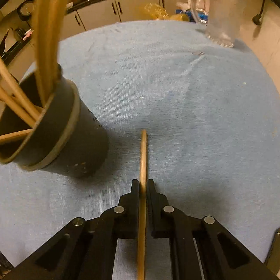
In the real scene, the holder at column 61, row 140 and the spot at column 220, row 179 are separated by 6.2 inches, point to point.
In the real scene, the spot at column 108, row 102 and the blue cloth at column 207, row 129 are separated by 5.3 inches, point to point.
In the real scene, the spot at column 203, row 81 and the spot at column 31, row 199 are separated by 13.0 inches, point to point.
In the real scene, the spot at column 60, row 130 and the spot at column 68, row 167 are separated by 1.7 inches, point to point.
